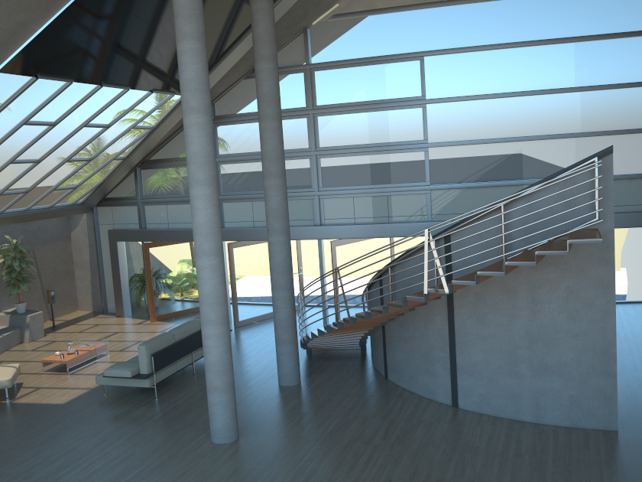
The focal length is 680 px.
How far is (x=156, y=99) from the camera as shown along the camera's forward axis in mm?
13586

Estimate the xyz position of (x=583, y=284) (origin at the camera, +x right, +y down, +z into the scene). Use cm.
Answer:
(334, 55, 859)

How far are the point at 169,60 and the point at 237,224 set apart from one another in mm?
4677

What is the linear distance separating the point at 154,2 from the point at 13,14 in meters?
2.15

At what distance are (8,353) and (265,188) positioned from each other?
25.1 ft

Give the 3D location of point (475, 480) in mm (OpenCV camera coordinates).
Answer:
(1749, 2698, 7665)

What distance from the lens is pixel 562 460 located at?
26.2ft

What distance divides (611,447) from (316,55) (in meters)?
9.75

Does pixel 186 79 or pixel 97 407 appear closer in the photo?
pixel 186 79

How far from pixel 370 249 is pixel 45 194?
740 centimetres

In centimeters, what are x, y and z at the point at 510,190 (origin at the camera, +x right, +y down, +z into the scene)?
(388, -104, 1384)

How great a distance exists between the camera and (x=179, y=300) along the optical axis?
1725 cm

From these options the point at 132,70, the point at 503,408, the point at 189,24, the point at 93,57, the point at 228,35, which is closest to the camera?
the point at 189,24

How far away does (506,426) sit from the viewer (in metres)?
9.07

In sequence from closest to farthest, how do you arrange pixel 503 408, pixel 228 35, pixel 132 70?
pixel 503 408
pixel 132 70
pixel 228 35

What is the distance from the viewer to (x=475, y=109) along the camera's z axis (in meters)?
13.8

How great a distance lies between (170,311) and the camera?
17.1 meters

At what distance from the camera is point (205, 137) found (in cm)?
871

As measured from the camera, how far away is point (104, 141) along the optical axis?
46.7ft

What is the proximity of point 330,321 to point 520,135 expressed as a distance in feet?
19.2

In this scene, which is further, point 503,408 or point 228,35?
point 228,35

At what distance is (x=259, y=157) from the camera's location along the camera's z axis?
1530 centimetres

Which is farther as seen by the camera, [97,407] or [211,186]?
[97,407]
